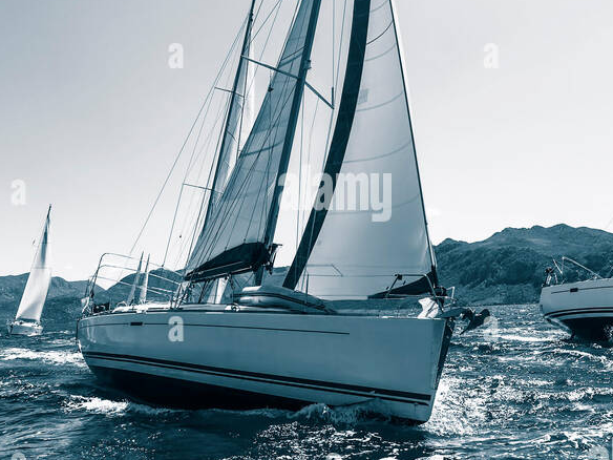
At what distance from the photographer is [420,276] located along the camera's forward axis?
1086 cm

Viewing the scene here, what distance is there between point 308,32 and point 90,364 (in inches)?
429

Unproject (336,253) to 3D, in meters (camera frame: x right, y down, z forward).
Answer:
(0.69, 0.52, 11.43)

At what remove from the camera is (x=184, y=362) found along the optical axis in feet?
37.9

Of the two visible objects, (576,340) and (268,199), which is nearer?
(268,199)

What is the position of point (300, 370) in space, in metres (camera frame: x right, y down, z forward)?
(-0.07, 2.73, 10.24)

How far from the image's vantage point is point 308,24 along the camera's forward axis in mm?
12573

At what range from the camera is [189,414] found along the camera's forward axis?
1147 cm

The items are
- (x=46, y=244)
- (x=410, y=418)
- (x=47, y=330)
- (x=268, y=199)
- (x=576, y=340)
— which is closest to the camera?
(x=410, y=418)

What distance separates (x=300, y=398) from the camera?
10.4 meters

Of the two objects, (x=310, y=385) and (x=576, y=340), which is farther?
(x=576, y=340)

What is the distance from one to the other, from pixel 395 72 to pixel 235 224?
5.05 meters

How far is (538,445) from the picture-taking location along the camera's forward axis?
8.43 m

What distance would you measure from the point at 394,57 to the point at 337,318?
5.84 metres

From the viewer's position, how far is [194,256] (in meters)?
14.2

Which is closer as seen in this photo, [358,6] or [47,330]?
[358,6]

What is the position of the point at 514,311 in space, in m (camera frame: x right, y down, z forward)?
(25.19, 9.75, 61.78)

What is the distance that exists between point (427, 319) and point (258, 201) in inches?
195

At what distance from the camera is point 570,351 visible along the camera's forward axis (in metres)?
21.6

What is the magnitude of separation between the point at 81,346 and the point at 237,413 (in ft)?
23.0

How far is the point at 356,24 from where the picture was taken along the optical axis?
40.9 feet

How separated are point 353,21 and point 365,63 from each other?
4.14 ft

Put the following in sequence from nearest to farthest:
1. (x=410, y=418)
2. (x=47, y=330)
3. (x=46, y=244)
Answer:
(x=410, y=418) → (x=46, y=244) → (x=47, y=330)
